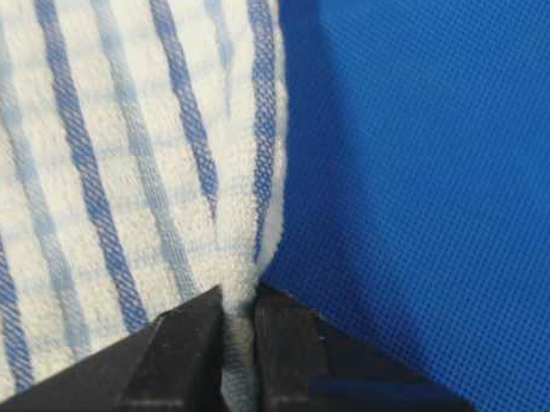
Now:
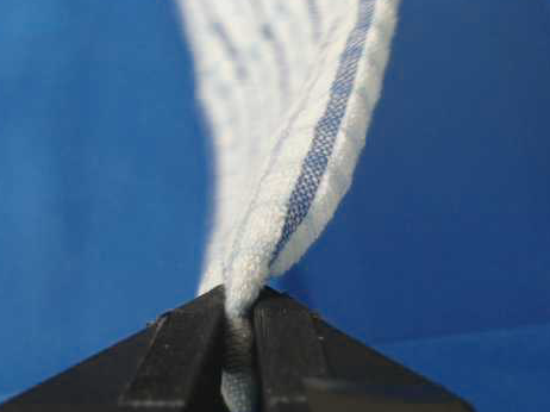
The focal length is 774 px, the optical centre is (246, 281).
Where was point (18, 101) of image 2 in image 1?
out of view
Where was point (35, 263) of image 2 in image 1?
out of view
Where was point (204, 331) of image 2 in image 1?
on the gripper
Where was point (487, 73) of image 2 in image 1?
out of view
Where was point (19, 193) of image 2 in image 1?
out of view
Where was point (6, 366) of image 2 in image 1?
out of view
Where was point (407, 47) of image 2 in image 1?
out of view
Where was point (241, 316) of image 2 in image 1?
moved
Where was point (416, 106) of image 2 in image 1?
out of view
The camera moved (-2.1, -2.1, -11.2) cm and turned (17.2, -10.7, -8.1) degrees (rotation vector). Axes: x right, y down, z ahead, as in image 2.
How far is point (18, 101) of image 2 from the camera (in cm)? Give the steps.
In image 1: out of view, so can't triangulate
Depth ~ 41.4 cm
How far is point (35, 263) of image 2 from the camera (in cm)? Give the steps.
In image 1: out of view, so can't triangulate
Depth ~ 35.4 cm
